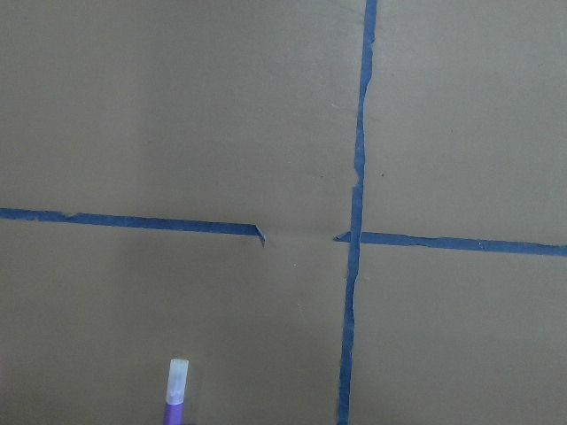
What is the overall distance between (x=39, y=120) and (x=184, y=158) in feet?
0.471

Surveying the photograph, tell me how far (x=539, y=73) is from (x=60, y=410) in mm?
536

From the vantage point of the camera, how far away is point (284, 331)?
371 mm

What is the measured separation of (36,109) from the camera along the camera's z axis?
0.386 metres

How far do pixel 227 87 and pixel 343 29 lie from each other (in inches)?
4.72

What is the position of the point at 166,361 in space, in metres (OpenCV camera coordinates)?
(-0.108, 0.137, 0.373)

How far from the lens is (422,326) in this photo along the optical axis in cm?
36.7

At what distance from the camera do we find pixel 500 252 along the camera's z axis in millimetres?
367

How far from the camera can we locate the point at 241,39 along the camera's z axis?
0.382 metres

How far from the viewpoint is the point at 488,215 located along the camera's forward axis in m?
0.369

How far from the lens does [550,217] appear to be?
0.367 meters

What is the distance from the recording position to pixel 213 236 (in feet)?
1.234

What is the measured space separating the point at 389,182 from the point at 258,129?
0.130m

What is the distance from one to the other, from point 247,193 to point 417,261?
16.6 cm

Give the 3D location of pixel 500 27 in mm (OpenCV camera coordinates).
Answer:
(198, -169, 374)

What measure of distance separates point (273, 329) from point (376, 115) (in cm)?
21.7

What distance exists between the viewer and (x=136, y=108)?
15.08 inches

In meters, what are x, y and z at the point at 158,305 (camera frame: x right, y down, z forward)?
(-0.116, 0.086, 0.375)
